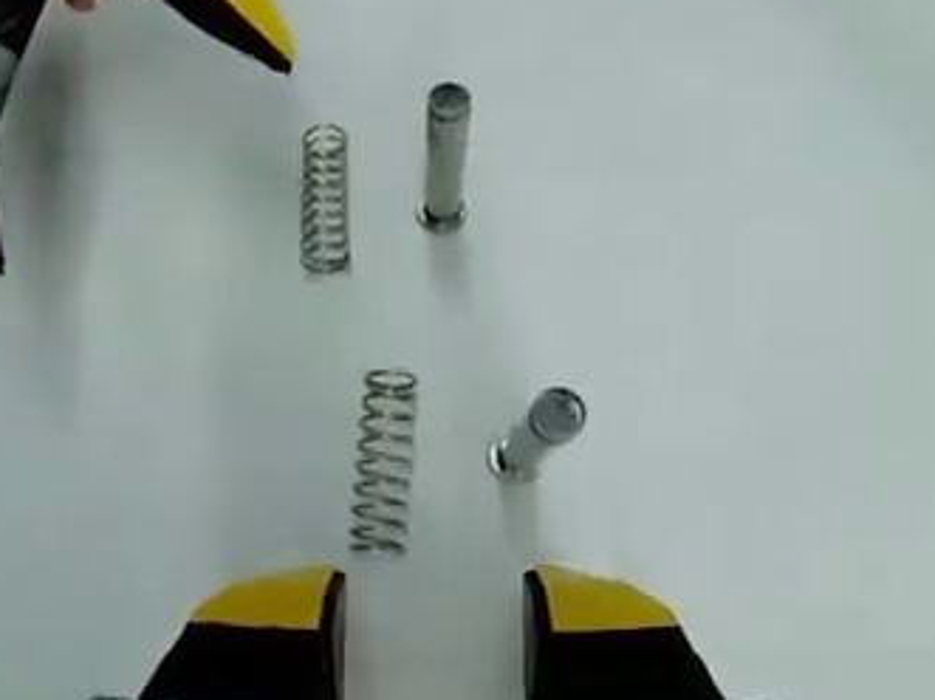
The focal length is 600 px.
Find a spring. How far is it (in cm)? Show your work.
Location: (385, 461)
Opposite edges: (377, 552), (392, 370)
Size in the image = √((392 - 377)² + (552 - 370)²) = 183 px
True size ≈ 5.5 cm
Depth = focal length · true size / size in the image = 600 · 5.5 / 183 = 18.0 cm
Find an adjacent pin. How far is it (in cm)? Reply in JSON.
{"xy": [532, 430], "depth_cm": 12.3}
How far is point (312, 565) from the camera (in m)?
0.158
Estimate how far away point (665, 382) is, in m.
0.179
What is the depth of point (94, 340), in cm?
18.6
